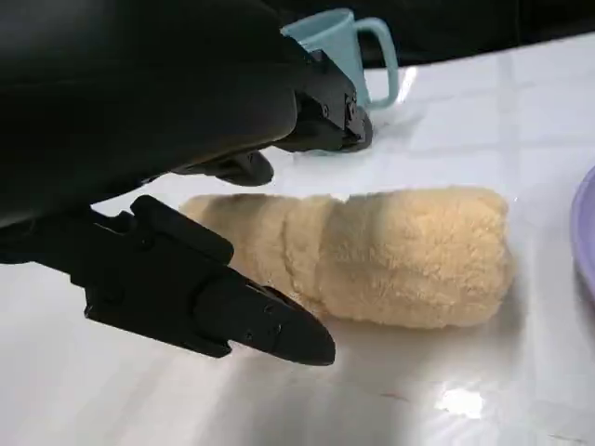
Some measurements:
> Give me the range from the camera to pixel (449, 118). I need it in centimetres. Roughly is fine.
31 cm.
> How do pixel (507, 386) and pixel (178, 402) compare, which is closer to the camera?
Pixel (507, 386).
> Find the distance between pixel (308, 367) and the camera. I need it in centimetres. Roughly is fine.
18 cm.
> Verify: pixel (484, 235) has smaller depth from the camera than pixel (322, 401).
Yep.
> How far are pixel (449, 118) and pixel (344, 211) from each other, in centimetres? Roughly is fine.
21 cm.
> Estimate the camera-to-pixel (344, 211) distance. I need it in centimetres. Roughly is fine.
16 cm.
